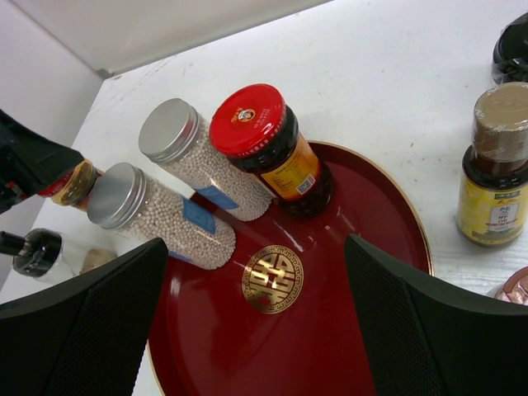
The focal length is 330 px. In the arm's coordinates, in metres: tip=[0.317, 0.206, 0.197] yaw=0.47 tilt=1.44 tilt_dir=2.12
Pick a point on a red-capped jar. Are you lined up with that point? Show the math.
Red-capped jar: pixel (253, 131)
Spot straight below the gripper: (359, 314)
Gap right in the picture ≈ -0.023 m
Gap up in the picture ≈ 0.106 m
Picture right, in the arm's axes = (cos(yaw), sin(yaw)) = (cos(0.47), sin(0.47)) = (0.892, 0.453)
Picture up, in the arm's axes = (-sin(yaw), cos(yaw)) = (-0.453, 0.892)
Move = gap right × picture right + gap up × picture up = -0.023 × (0.892, 0.453) + 0.106 × (-0.453, 0.892) = (-0.069, 0.084) m
Goal = tip + move = (0.317, 0.206) + (-0.069, 0.084) = (0.248, 0.290) m
Distance to move = √((-0.069)² + 0.084²) = 0.109 m
Lined up (within 0.02 m)? 0.109 ≥ 0.02, so no
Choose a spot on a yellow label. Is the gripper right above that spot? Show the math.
Yellow label: pixel (294, 177)
Spot straight below the gripper: (359, 314)
Gap right in the picture ≈ -0.019 m
Gap up in the picture ≈ 0.102 m
Picture right, in the arm's axes = (cos(yaw), sin(yaw)) = (cos(0.47), sin(0.47)) = (0.892, 0.453)
Picture up, in the arm's axes = (-sin(yaw), cos(yaw)) = (-0.453, 0.892)
Move = gap right × picture right + gap up × picture up = -0.019 × (0.892, 0.453) + 0.102 × (-0.453, 0.892) = (-0.063, 0.082) m
Goal = tip + move = (0.317, 0.206) + (-0.063, 0.082) = (0.254, 0.288) m
Distance to move = √((-0.063)² + 0.082²) = 0.103 m
Lined up (within 0.02 m)? 0.103 ≥ 0.02, so no
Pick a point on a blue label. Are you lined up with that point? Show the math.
Blue label: pixel (211, 193)
Spot straight below the gripper: (359, 314)
Gap right in the picture ≈ -0.104 m
Gap up in the picture ≈ 0.110 m
Picture right, in the arm's axes = (cos(yaw), sin(yaw)) = (cos(0.47), sin(0.47)) = (0.892, 0.453)
Picture up, in the arm's axes = (-sin(yaw), cos(yaw)) = (-0.453, 0.892)
Move = gap right × picture right + gap up × picture up = -0.104 × (0.892, 0.453) + 0.110 × (-0.453, 0.892) = (-0.143, 0.051) m
Goal = tip + move = (0.317, 0.206) + (-0.143, 0.051) = (0.174, 0.257) m
Distance to move = √((-0.143)² + 0.051²) = 0.152 m
Lined up (within 0.02 m)? 0.152 ≥ 0.02, so no
